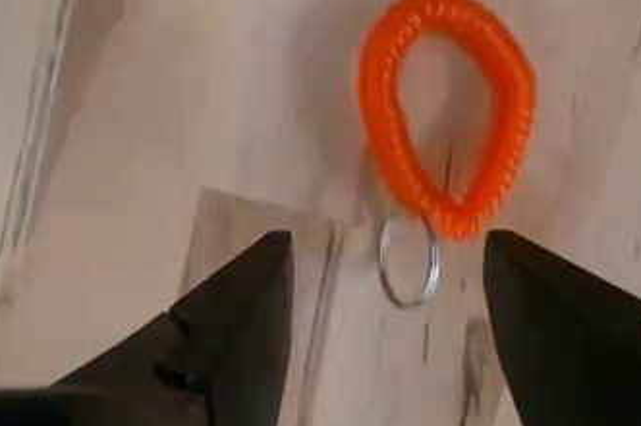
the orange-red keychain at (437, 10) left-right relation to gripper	Right
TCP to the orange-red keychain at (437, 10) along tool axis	5.4 centimeters
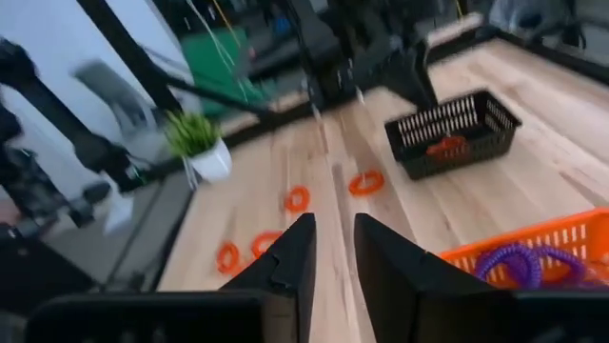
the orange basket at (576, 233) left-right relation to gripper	Right
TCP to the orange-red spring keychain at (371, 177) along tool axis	36.2 centimeters
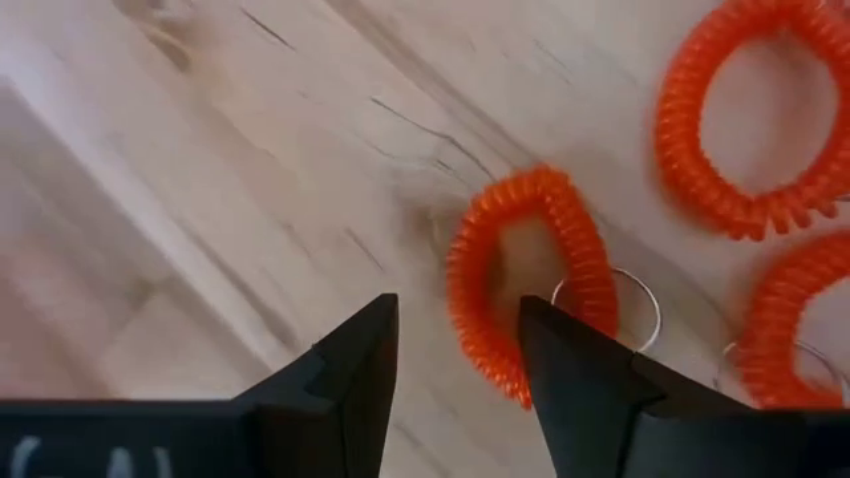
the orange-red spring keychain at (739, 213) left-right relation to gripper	Right
